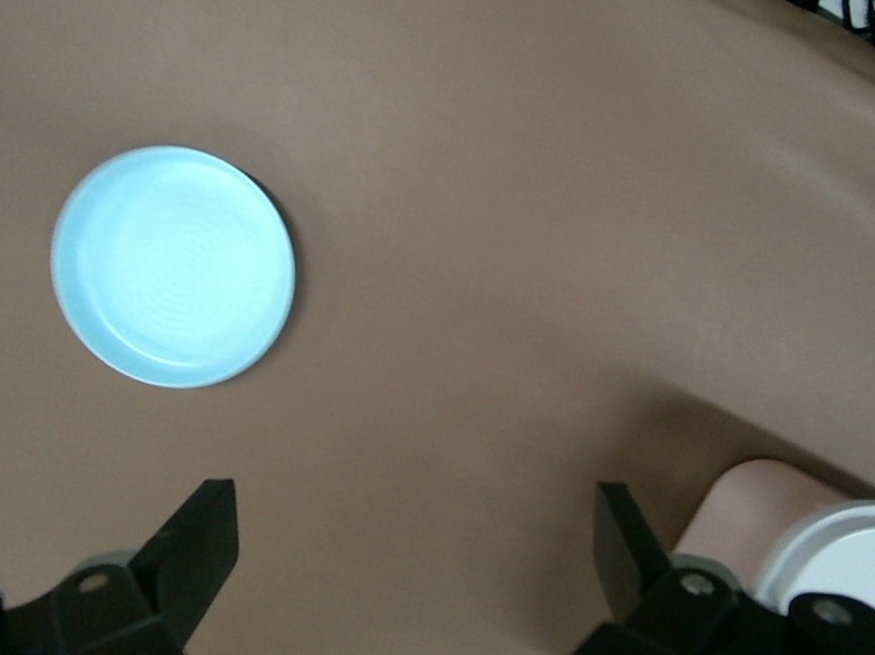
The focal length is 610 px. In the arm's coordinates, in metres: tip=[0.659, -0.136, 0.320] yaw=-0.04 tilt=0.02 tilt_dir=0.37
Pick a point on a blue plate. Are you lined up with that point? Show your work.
Blue plate: pixel (174, 264)
Going straight down, the gripper lands at: (433, 331)
Gap right in the image ≈ -0.202 m
Gap up in the image ≈ 0.057 m
Image right, in the arm's axes = (cos(yaw), sin(yaw)) = (cos(-0.04), sin(-0.04)) = (0.999, -0.040)
Image up, in the arm's axes = (-sin(yaw), cos(yaw)) = (0.040, 0.999)
Move = gap right * image right + gap up * image up = -0.202 * (0.999, -0.040) + 0.057 * (0.040, 0.999) = (-0.200, 0.065) m
Goal = tip + move = (0.659, -0.136) + (-0.200, 0.065) = (0.459, -0.071) m
Length of the move = sqrt((-0.200)^2 + 0.065^2) = 0.210 m
Lined up (within 0.02 m)? 0.210 >= 0.02, so no
